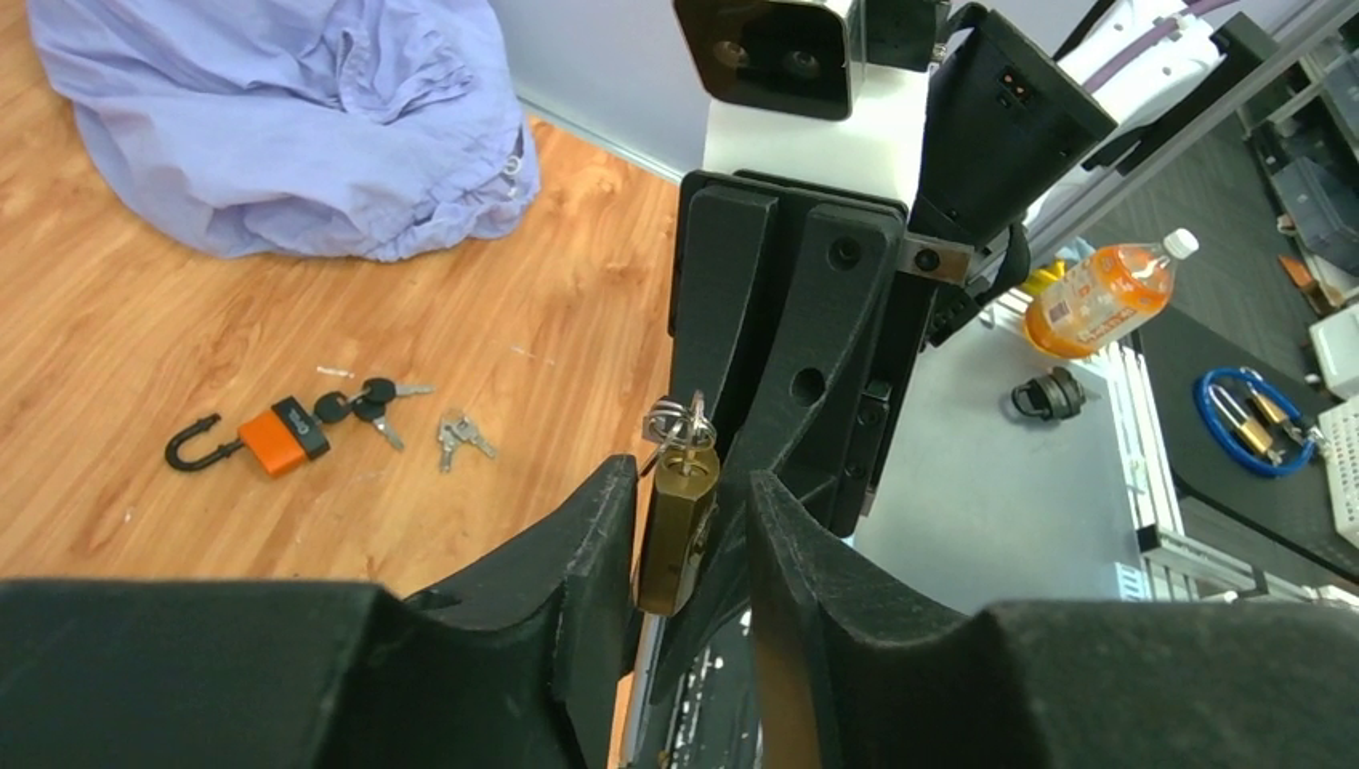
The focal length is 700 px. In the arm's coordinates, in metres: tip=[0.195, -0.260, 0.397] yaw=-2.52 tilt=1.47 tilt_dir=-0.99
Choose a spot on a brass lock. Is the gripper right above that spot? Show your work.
Brass lock: pixel (686, 465)
Going straight down, the gripper lands at: (688, 477)
Error right in the picture ≈ -0.003 m
Error up in the picture ≈ -0.001 m
Picture right, in the arm's axes = (cos(yaw), sin(yaw)) = (cos(-2.52), sin(-2.52)) = (-0.813, -0.582)
Picture up, in the arm's axes = (-sin(yaw), cos(yaw)) = (0.582, -0.813)
Move = error right × picture right + error up × picture up = -0.003 × (-0.813, -0.582) + (-0.001) × (0.582, -0.813) = (0.002, 0.003) m
Target = tip + move = (0.195, -0.260) + (0.002, 0.003) = (0.197, -0.257) m
Distance to move = √(0.002² + 0.003²) = 0.004 m
Lined up (within 0.02 m)? 0.004 < 0.02, so yes
